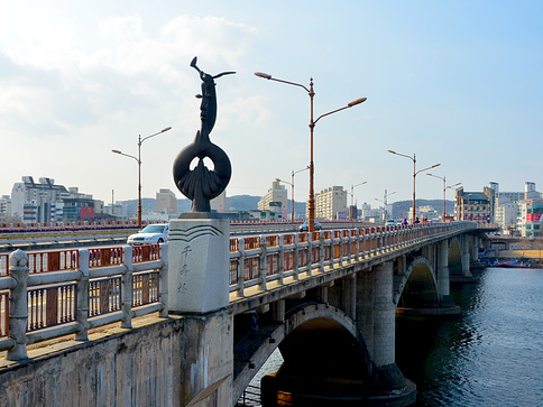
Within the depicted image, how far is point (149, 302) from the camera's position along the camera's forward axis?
1012 cm

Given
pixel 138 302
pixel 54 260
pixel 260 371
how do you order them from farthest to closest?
pixel 260 371, pixel 138 302, pixel 54 260

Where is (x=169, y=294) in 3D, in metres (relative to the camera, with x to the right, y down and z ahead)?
(-1.95, 1.75, 10.55)

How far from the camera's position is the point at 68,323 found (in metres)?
8.03

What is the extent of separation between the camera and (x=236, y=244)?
45.1ft

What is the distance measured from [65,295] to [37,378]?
1.53 metres

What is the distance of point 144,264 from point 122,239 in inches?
1002

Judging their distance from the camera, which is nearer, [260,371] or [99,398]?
[99,398]

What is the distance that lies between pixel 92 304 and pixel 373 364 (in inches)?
978

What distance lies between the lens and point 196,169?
37.0 ft

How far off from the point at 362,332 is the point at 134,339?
23.8 m

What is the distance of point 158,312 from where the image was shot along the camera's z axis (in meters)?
10.2

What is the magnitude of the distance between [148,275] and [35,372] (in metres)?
3.41

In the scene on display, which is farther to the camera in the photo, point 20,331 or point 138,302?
point 138,302

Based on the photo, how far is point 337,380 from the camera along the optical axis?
30360 mm

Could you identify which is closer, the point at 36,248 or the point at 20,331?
the point at 20,331

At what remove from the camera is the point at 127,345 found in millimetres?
8720

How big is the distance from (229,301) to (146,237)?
15520 millimetres

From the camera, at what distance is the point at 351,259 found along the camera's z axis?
2486cm

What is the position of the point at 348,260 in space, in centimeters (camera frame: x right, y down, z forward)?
(337, 251, 2393)

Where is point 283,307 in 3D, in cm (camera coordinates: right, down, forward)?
(41, 360, 1881)

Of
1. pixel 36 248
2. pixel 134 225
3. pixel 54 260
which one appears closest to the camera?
pixel 54 260

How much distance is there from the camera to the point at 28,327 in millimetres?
7565
